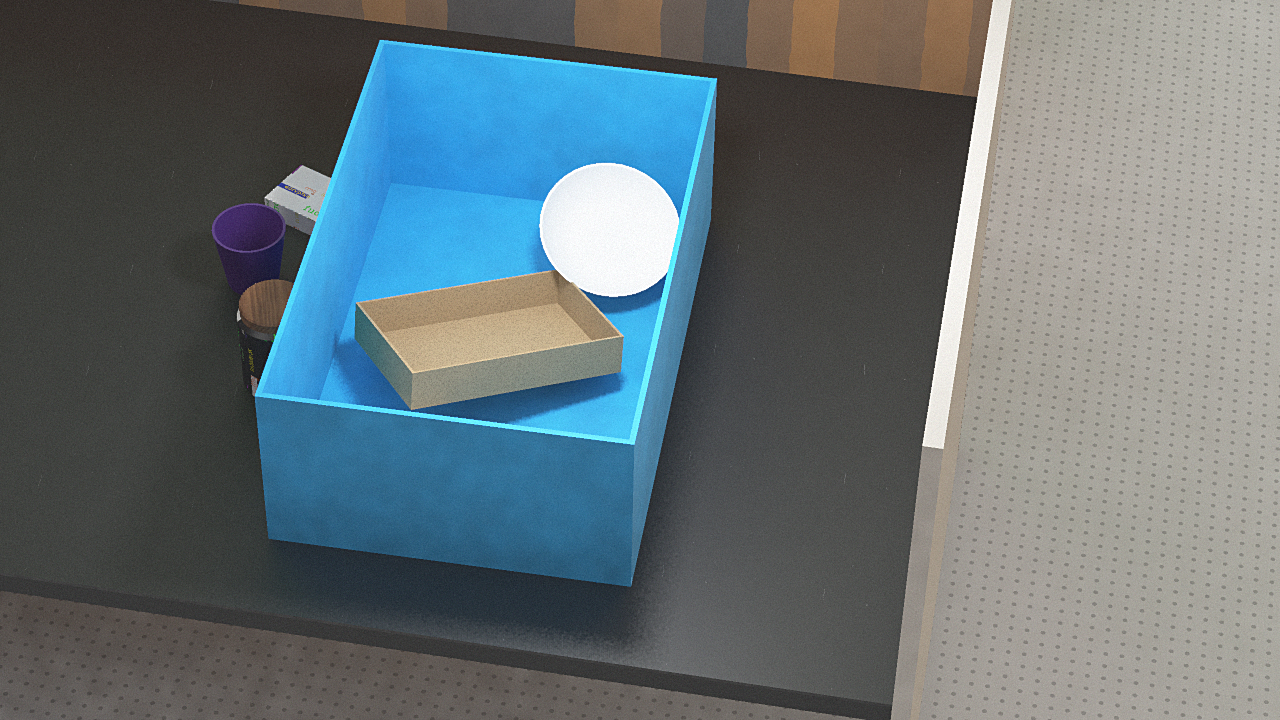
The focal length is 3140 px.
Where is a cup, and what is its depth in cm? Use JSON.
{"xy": [249, 244], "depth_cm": 372.0}
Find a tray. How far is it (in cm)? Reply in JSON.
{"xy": [487, 338], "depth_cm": 360.2}
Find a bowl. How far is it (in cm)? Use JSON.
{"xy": [609, 229], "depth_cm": 370.8}
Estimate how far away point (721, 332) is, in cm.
366.7
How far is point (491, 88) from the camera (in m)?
3.710
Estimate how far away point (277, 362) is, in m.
3.329
